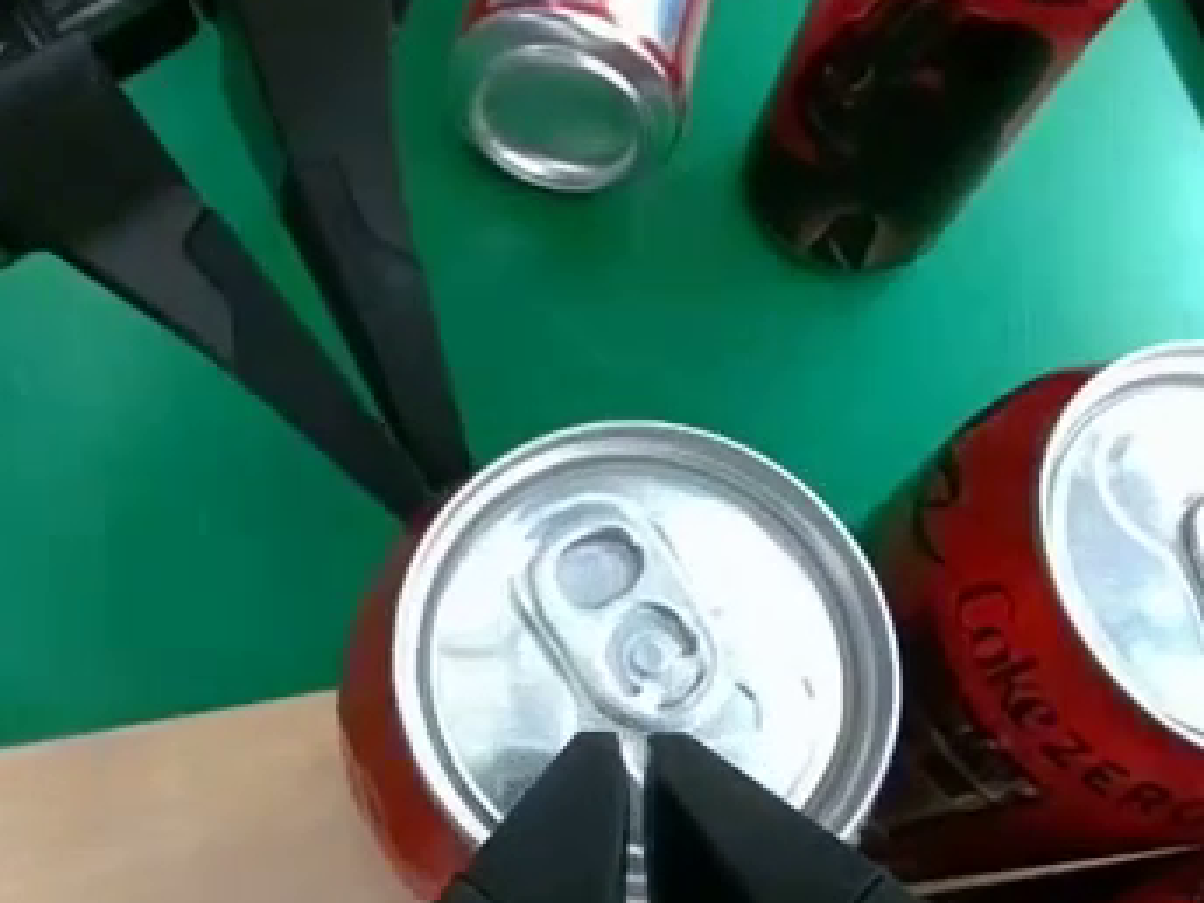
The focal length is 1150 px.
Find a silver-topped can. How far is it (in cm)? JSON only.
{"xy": [579, 43], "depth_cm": 28.5}
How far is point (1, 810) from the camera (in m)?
0.22
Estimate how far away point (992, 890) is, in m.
0.17
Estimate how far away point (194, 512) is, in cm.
29.1
